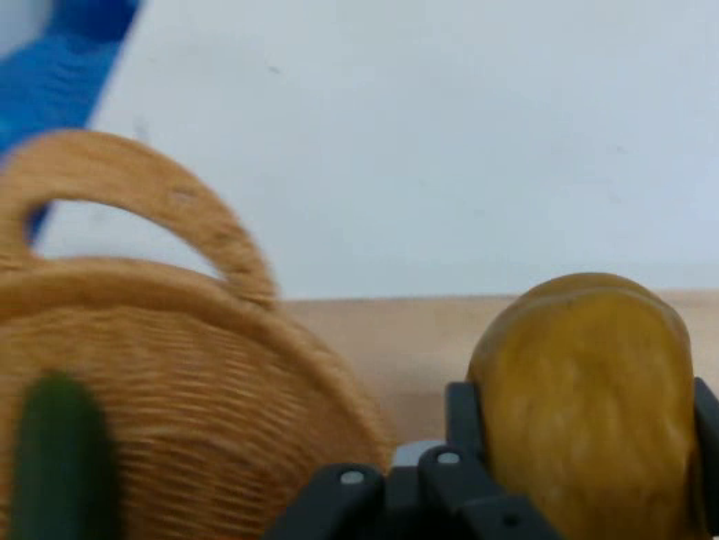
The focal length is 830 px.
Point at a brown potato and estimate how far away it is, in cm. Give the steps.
Pixel: (590, 398)
Edge pixels: (485, 429), (693, 406)
Span in the image = √((693 - 485)² + (429 - 406)²) = 209 px
Physical span ≈ 4.2 cm
Distance = focal length · physical span / span in the image = 830 · 4.2 / 209 = 16.7 cm
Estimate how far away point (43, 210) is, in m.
0.28
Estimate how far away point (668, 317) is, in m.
0.18
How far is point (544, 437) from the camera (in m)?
0.17
